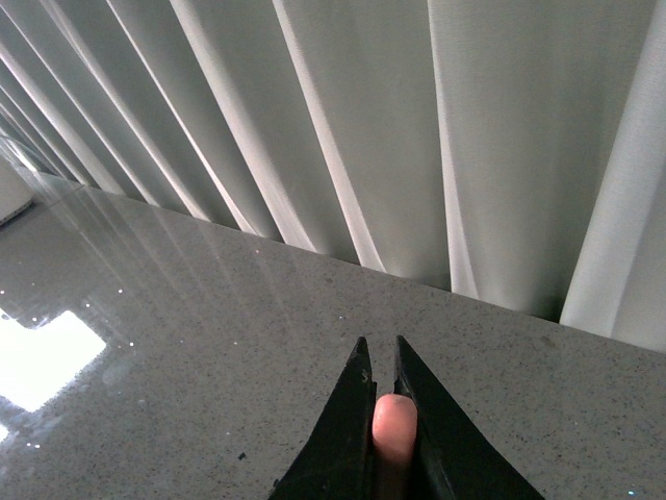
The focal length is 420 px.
[request] What's the distance from my viewpoint to the point at [26, 260]? Give it in inches.
[reply] 36.8 inches
[request] how far the point at [206, 426] from the point at [589, 125]
Give it in inches.
[reply] 18.5 inches
[request] How much distance separates the camera from the point at [589, 125]? Give it in inches.
[reply] 12.3 inches
[request] So how far is the point at [513, 268] from the point at [15, 369]? Give it in inches.
[reply] 29.2 inches
[request] Between the point at [26, 260] and the point at [622, 233], how far is it? Give it in inches.
[reply] 43.7 inches
[request] Work out how far the point at [622, 233] is from the camera's viewpoint. Give it in inches.
[reply] 12.1 inches
[request] Does the camera see the point at [459, 154] at a greater distance than the point at [206, 426]? Answer yes or no.
[reply] no
[request] The point at [15, 369] and the point at [513, 268]: which one is nearer to the camera?
[reply] the point at [513, 268]
